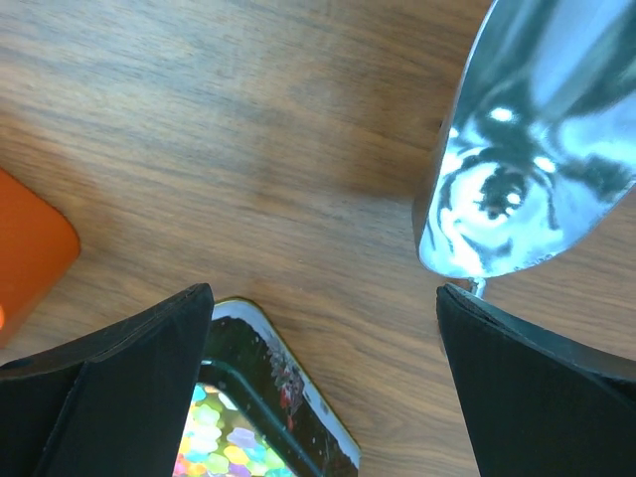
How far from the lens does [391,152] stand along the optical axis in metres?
0.16

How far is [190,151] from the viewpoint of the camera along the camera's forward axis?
16.9cm

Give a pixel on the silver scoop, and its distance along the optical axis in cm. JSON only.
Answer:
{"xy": [537, 149], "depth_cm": 11.1}

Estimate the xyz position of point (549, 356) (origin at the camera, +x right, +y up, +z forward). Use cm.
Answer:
(4.5, -2.3, 7.9)

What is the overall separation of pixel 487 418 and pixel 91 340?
102 mm

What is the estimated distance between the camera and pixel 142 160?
17.5 cm

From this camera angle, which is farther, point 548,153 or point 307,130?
point 307,130

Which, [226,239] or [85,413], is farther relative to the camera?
[226,239]

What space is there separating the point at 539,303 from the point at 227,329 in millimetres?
156

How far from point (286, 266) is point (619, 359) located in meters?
0.14

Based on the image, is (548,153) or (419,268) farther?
(419,268)

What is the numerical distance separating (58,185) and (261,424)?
0.15 meters

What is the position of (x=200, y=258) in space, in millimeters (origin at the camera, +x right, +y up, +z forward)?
(-65, -7, 203)

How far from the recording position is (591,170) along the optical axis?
0.366ft

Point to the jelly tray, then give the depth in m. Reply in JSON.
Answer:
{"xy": [230, 437], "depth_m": 0.285}

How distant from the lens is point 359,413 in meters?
0.26

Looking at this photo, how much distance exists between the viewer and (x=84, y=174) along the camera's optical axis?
183 millimetres

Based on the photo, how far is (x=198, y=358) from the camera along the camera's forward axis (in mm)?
136

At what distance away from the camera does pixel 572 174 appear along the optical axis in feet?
0.37
